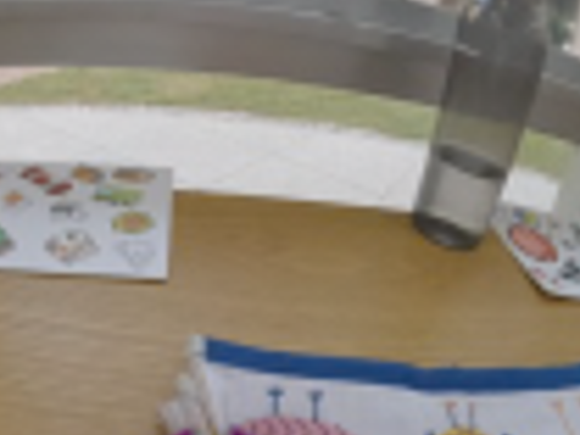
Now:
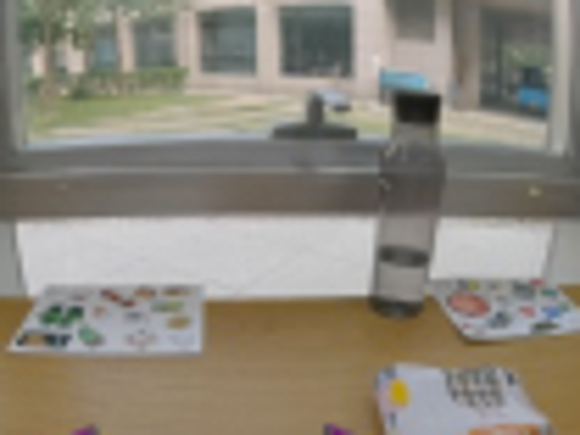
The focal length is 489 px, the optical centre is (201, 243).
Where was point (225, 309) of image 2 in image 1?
[205, 206]
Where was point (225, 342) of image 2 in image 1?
[205, 263]
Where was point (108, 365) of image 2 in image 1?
[13, 290]
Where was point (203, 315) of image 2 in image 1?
[171, 213]
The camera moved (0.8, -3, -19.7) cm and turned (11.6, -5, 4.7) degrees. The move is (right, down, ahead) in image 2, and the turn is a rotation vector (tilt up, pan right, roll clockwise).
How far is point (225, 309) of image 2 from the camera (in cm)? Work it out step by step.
Match in image 1: (205, 206)
Lens distortion: small
Without the rotation = (205, 206) rotated by (-11.6, 5, -4.7) degrees = (249, 303)
Parallax in x = 249 − 225 = 24 px
Pixels from centre = 249 − 201 = 48 px
Depth = (focal length × move right − pixels from centre × move ahead) / parallax = (489 × 0.8 − 48 × (-19.7)) / 24 = (391.2 − (-945.6)) / 24 = 1336.8 / 24 = 55.7 cm
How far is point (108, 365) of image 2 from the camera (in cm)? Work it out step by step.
Match in image 1: (13, 290)
Lens distortion: too large to triangulate
Estimated depth ≈ 47.2 cm
